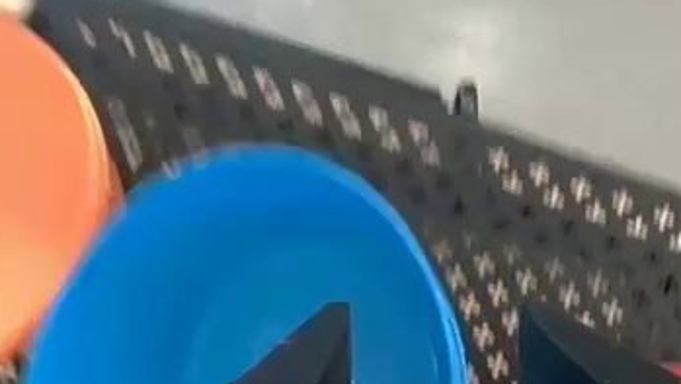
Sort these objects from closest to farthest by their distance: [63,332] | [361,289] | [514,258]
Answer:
[63,332], [361,289], [514,258]

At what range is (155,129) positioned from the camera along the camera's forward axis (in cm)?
24.8

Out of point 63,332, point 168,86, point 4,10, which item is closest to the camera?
point 63,332

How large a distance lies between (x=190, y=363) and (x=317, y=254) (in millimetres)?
53

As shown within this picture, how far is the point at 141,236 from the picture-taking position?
181 millimetres

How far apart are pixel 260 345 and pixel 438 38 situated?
3.948 feet

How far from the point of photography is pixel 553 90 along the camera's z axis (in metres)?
1.271

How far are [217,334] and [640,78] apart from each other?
1.278 meters

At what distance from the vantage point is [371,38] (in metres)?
1.334

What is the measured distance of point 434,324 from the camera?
172 mm

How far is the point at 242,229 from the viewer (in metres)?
0.193

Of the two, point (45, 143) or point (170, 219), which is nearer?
point (170, 219)

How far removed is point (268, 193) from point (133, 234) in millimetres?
38

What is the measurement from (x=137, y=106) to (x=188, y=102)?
0.020 m

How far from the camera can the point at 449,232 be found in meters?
0.227

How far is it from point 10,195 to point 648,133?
4.066ft

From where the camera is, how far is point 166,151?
0.245 meters

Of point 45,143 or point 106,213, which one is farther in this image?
point 45,143

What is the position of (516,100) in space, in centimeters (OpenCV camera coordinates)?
(35.5, -18.4, 127.0)

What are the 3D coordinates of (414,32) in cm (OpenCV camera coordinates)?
(15.6, -33.1, 133.3)

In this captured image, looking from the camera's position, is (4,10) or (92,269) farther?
(4,10)

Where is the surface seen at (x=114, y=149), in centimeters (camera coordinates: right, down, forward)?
(-8.5, -1.6, 24.7)

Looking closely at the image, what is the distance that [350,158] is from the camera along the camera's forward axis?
0.238 m
